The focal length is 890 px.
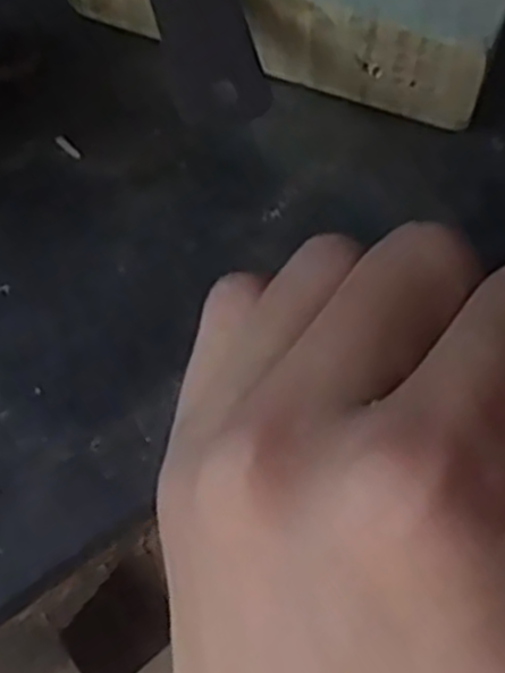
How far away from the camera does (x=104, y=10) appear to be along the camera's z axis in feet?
0.819

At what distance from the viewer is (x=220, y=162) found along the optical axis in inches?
9.03

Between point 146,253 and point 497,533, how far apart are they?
12.1 centimetres

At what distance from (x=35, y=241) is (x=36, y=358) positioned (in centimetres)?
3.2

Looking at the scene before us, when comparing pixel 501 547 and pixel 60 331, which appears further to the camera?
pixel 60 331

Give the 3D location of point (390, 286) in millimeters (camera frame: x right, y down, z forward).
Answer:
(22, -8, 144)

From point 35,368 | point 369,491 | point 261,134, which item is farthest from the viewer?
point 261,134

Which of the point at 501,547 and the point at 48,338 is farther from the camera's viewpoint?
the point at 48,338

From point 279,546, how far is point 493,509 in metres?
0.030

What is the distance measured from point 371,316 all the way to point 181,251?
0.278 ft

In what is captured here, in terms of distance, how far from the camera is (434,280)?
14.6cm

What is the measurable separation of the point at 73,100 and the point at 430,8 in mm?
95

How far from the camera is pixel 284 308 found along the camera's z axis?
155 mm

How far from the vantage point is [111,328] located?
204mm

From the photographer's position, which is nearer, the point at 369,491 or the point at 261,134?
the point at 369,491

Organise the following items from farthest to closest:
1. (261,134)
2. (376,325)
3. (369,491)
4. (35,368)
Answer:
(261,134) > (35,368) > (376,325) > (369,491)

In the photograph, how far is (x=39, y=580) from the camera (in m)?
0.174

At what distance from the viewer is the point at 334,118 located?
240 millimetres

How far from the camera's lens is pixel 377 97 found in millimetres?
238

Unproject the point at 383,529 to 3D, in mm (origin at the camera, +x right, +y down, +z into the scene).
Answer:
(17, 26, 117)

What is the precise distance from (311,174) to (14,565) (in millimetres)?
120

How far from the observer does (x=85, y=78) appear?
0.793 ft

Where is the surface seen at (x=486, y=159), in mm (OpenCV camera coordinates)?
(62, -47, 234)
